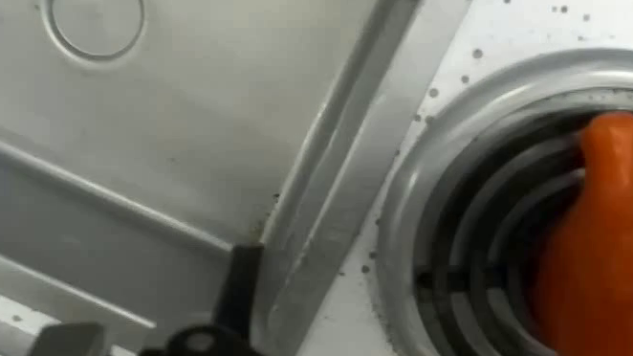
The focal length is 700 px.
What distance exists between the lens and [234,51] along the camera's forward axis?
287 mm

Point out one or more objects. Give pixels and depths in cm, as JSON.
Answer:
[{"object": "orange drumstick-shaped toy chicken", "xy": [604, 264], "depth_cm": 19.6}, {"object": "grey metal rectangular sink", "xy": [188, 102], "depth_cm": 29.2}]

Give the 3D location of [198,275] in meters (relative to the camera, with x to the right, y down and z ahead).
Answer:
(-0.045, 0.037, 0.267)

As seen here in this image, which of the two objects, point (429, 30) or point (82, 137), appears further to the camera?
point (82, 137)

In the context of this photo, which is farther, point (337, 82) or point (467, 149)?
point (337, 82)

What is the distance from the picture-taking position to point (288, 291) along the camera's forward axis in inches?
8.92

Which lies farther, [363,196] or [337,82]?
[337,82]

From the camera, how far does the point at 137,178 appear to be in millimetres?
298

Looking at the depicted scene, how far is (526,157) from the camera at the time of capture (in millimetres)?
210

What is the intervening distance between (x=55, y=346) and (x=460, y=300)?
0.454 ft

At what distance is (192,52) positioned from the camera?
11.33 inches

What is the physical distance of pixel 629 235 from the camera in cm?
19.4

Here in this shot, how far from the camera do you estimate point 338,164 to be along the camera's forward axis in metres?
0.222

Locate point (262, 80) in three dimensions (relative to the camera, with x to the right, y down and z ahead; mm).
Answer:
(-22, -40, 288)

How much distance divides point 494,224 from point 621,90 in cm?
5.6

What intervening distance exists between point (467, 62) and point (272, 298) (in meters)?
0.099

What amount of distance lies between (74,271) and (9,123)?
91mm

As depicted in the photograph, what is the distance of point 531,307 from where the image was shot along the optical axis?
220 mm
